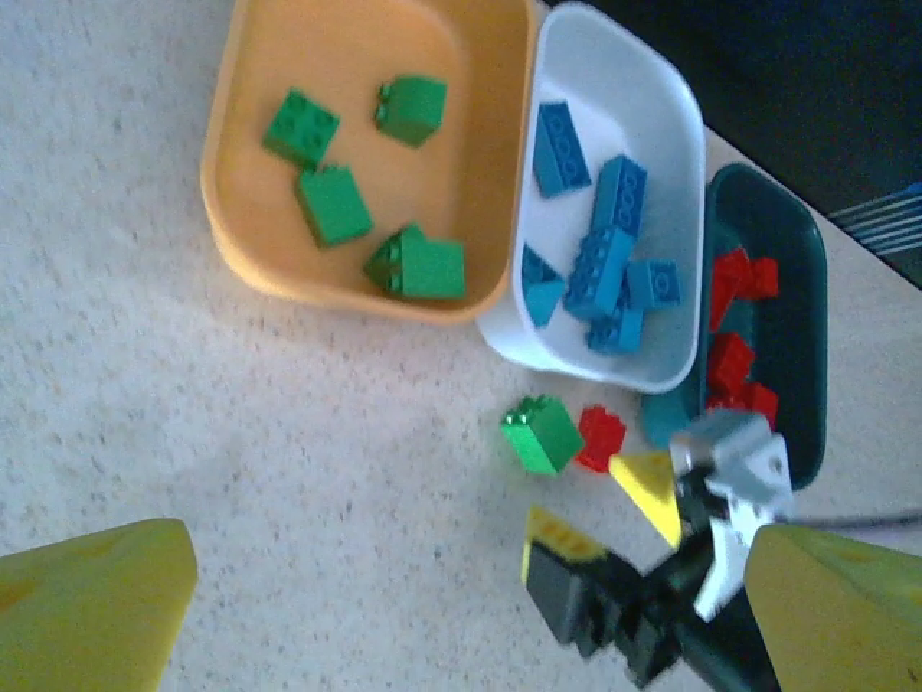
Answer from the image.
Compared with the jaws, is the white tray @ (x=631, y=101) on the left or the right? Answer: right
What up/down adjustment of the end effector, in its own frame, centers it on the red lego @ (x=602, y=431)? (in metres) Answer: down by 0.163
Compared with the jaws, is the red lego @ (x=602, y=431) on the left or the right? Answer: right
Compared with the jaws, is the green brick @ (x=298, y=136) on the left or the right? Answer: left
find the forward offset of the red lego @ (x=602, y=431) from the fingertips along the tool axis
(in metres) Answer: 0.262
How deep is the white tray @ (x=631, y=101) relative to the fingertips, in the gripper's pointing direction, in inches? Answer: 15.9
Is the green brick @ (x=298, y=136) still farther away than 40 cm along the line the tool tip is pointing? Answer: no
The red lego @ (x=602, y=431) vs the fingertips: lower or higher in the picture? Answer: higher
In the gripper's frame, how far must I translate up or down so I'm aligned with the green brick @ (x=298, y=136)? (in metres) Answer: up by 0.036
